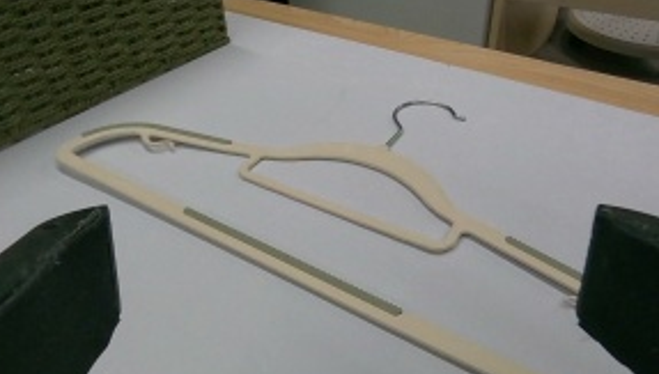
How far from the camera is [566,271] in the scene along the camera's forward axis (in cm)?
26.0

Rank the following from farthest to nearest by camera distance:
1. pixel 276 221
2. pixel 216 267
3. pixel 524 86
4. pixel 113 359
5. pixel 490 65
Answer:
1. pixel 490 65
2. pixel 524 86
3. pixel 276 221
4. pixel 216 267
5. pixel 113 359

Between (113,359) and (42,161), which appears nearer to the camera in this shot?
(113,359)

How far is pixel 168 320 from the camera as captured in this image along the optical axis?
0.808 ft

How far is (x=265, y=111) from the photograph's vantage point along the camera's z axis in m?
0.410

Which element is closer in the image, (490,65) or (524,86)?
(524,86)

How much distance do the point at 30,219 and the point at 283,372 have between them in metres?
0.206

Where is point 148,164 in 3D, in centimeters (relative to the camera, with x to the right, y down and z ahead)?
(-13.3, -1.7, 35.8)

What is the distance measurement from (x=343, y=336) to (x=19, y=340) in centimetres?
18.8

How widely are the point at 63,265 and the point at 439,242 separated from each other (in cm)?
23.3

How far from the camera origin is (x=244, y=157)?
0.359 m

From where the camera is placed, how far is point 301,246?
284 millimetres

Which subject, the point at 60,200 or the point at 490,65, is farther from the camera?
the point at 490,65

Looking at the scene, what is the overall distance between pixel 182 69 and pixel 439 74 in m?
0.244

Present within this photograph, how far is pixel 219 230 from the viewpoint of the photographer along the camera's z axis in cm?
29.4

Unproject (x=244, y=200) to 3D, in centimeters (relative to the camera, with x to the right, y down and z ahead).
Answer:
(-5.5, 0.9, 32.0)

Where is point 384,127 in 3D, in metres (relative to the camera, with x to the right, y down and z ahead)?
(0.041, -0.045, 0.382)

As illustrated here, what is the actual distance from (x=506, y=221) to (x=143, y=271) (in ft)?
0.685

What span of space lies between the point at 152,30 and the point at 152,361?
1.074 ft

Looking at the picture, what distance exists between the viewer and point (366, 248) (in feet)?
0.922

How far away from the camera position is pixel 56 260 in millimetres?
70

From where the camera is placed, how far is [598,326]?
3.59 inches

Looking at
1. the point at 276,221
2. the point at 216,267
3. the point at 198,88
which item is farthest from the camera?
the point at 198,88
